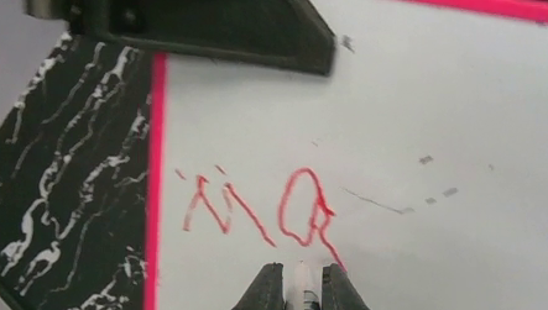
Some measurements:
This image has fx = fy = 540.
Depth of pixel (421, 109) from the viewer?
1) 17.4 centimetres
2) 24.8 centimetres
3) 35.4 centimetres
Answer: 1) 17.4 centimetres
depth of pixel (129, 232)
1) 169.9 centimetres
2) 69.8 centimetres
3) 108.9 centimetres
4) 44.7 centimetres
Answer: 4) 44.7 centimetres
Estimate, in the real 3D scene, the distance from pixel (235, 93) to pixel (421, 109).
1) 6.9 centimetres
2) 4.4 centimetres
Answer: 1) 6.9 centimetres
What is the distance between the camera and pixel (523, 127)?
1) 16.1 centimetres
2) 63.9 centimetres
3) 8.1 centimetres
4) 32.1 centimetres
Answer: 1) 16.1 centimetres
